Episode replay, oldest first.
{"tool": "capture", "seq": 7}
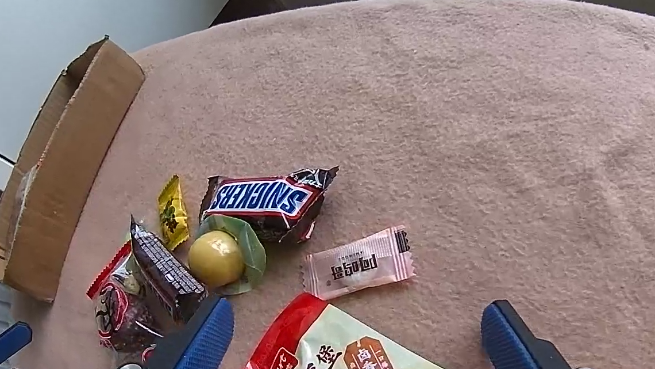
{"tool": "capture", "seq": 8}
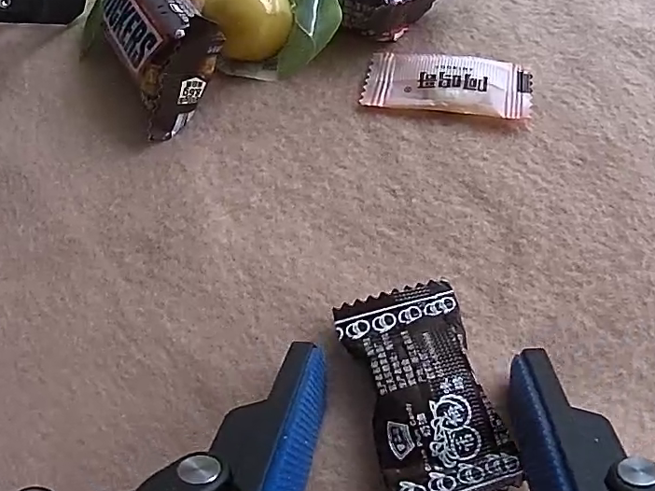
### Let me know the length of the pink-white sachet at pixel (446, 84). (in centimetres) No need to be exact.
Approximately 5 cm

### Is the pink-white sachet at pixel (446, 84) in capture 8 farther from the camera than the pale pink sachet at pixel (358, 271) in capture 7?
Yes

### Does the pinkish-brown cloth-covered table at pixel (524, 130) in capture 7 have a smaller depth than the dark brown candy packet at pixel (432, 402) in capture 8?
No

